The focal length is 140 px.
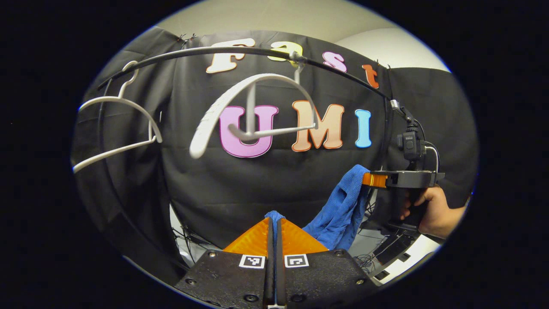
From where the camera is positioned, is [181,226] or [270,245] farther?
[181,226]

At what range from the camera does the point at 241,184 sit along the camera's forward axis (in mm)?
664

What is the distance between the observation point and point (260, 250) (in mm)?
76

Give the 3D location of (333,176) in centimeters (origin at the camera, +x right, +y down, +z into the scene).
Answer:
(34.8, 13.5, 75.0)

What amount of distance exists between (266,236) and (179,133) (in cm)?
67.1

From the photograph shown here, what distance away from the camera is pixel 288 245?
0.275 ft

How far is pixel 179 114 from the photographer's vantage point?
52.6cm

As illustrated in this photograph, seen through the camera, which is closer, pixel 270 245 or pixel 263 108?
pixel 270 245

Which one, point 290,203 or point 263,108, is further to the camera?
point 290,203

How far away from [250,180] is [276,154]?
199mm

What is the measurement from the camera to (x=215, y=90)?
0.533m

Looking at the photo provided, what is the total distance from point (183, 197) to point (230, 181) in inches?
12.42

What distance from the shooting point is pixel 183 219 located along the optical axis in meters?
0.631

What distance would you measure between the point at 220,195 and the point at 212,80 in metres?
0.659

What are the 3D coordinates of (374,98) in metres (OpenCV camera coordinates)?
(0.690, -0.445, 0.676)

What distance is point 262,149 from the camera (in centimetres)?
62.7

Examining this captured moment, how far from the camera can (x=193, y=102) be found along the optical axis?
52.4cm
